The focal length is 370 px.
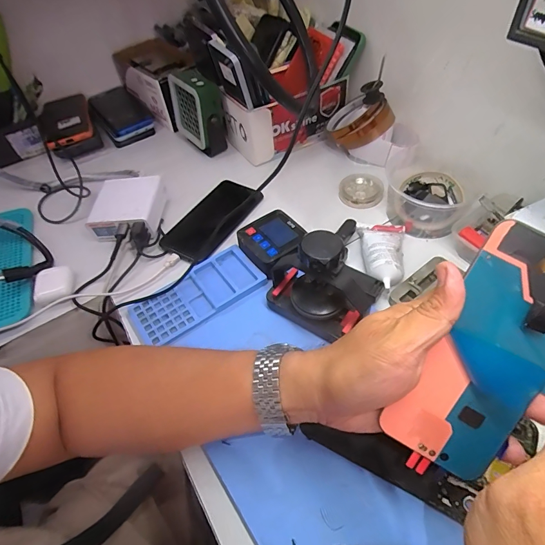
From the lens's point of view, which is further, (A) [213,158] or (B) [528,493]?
(A) [213,158]

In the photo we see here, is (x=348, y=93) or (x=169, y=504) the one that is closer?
(x=169, y=504)

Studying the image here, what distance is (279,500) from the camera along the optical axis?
29.6 centimetres

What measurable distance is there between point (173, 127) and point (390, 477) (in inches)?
25.73

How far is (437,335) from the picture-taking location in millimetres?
216

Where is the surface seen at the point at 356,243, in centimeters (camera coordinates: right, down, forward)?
(11.0, -3.7, 48.1)

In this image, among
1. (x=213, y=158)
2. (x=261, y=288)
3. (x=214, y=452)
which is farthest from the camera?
(x=213, y=158)

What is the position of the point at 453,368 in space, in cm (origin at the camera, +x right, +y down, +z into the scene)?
(11.5, 6.1, 23.5)

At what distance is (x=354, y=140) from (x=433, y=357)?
1.300 feet

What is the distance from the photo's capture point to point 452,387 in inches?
9.27

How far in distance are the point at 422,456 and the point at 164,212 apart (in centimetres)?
43.7

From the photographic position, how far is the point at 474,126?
0.463 meters

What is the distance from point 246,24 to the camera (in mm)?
648

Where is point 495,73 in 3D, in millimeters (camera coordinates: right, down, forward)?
(257, -229, 425)

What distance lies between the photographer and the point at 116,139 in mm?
675

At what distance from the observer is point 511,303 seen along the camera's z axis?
0.229 m

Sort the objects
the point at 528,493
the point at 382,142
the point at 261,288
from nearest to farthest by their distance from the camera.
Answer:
the point at 528,493 < the point at 261,288 < the point at 382,142

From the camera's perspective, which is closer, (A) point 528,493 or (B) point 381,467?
(A) point 528,493

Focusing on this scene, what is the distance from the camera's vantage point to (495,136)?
444 millimetres

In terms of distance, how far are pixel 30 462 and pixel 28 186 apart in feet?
1.556

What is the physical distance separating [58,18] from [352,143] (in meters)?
0.663

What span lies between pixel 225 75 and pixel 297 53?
14.8 centimetres

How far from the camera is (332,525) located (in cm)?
28.1
